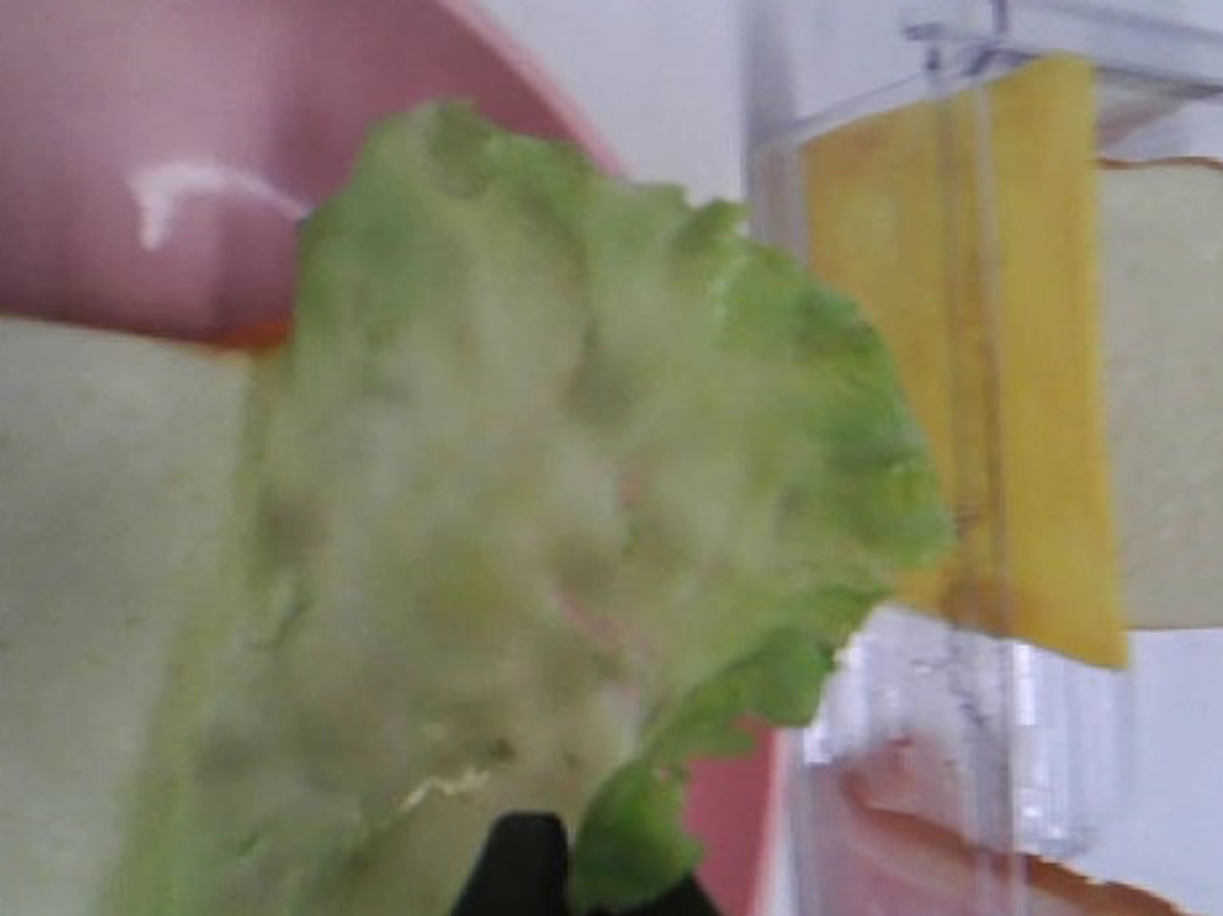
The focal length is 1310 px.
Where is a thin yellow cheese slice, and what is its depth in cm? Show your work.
Location: (951, 211)
Edge pixels: (947, 103), (976, 628)
Span in pixels = √((976 - 947)² + (628 - 103)²) = 526 px
Real span ≈ 8.2 cm
Depth = focal length × real span / span in pixels = 1310 × 8.2 / 526 = 20.4 cm
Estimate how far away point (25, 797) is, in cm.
13.8
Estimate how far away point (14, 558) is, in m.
0.14
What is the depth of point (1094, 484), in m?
0.19
